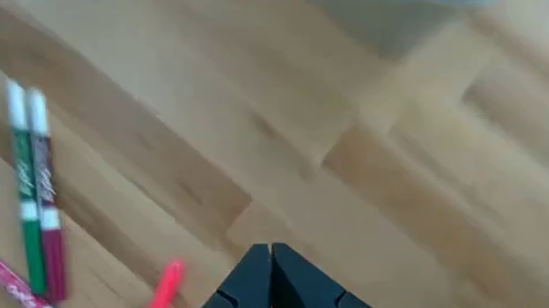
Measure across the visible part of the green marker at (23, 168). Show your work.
True size ≈ 14.1 cm
Endpoints: (14, 81), (37, 294)
Size in pixels = √((37 - 14)² + (294 - 81)²) = 214 px
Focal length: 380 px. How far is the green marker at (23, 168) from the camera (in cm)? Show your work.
Depth = focal length · true size / size in pixels = 380 · 14.1 / 214 = 25.0 cm
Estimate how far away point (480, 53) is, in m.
0.246
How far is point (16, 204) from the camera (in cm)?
24.8
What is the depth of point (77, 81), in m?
0.252
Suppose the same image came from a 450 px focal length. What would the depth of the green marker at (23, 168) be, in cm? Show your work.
Depth = focal length · true size / size in pixels = 450 · 14.1 / 214 = 29.6 cm
